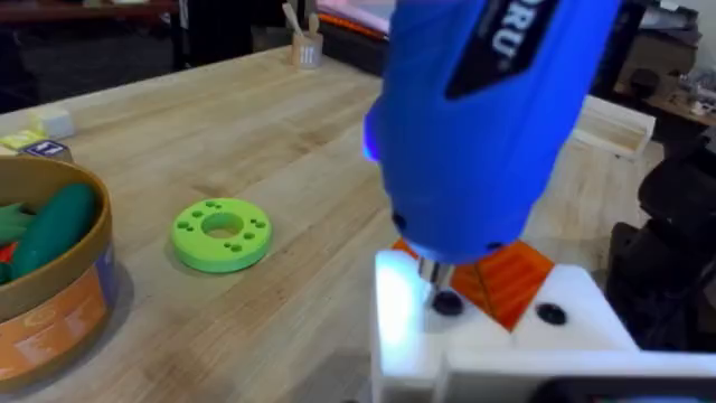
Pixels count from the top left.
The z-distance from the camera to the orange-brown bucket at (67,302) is 24 centimeters.
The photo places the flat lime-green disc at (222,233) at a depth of 39 centimeters.
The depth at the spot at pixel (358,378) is 30 centimeters.
